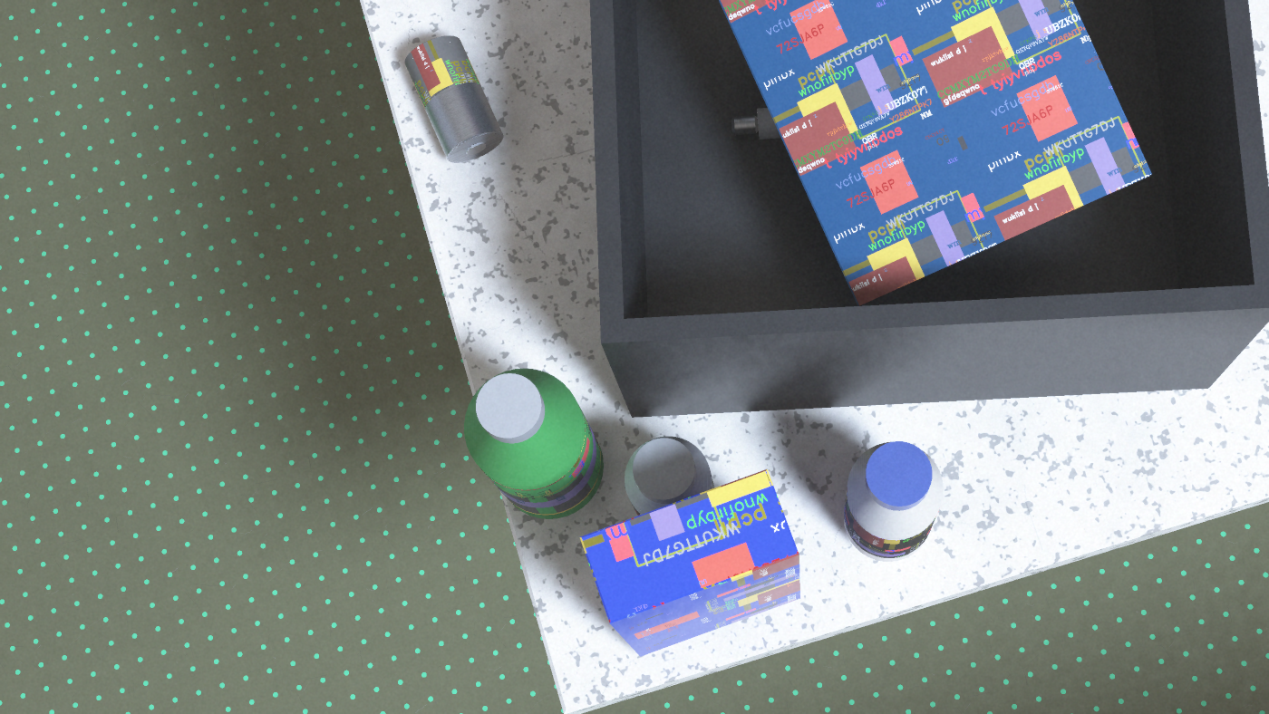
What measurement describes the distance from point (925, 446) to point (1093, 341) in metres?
0.14

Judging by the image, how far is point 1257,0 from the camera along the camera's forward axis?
112.0 centimetres

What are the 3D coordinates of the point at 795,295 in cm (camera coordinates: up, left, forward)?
(3.2, -8.5, 110.1)

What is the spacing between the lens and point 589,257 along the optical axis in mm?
1118

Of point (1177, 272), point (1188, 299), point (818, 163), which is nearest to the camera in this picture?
point (1188, 299)

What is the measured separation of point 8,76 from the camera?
1.96 metres

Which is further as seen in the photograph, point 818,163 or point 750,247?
point 750,247

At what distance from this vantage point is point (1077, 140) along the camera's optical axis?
3.176 feet

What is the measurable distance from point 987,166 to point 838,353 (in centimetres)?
11.5

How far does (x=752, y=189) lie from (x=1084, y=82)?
0.21 metres

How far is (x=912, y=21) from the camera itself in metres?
0.98

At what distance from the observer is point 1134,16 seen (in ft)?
3.68

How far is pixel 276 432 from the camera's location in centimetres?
186.0

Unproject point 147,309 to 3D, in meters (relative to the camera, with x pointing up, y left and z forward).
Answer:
(0.043, 0.445, 1.895)

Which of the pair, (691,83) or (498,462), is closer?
(498,462)

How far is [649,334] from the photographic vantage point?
3.052 ft

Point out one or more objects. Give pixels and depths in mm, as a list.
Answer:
- box (695, 564): 903 mm

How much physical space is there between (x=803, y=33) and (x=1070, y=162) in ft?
0.47
